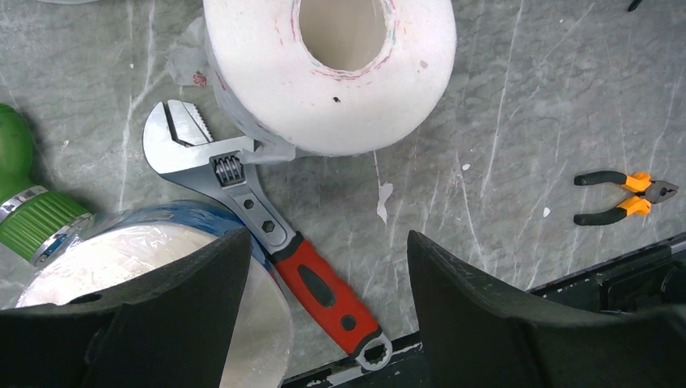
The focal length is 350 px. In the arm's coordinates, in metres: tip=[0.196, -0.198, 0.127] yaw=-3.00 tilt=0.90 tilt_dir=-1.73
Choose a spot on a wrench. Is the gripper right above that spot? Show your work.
Wrench: pixel (268, 226)
Going straight down, the gripper lands at: (280, 213)
Gap right in the image ~ -0.007 m
Gap up in the image ~ -0.010 m
Image right, in the arm's axes = (cos(yaw), sin(yaw)) = (cos(-3.00), sin(-3.00)) = (-0.990, -0.141)
Image up, in the arm's axes = (-sin(yaw), cos(yaw)) = (0.141, -0.990)
Move = gap right * image right + gap up * image up = -0.007 * (-0.990, -0.141) + (-0.010) * (0.141, -0.990) = (0.006, 0.011) m
Target = tip + move = (0.196, -0.198) + (0.006, 0.011) = (0.202, -0.187) m
Length of the move = sqrt(0.006**2 + 0.011**2) = 0.013 m
Lined up (within 0.02 m)? 0.013 < 0.02, so yes
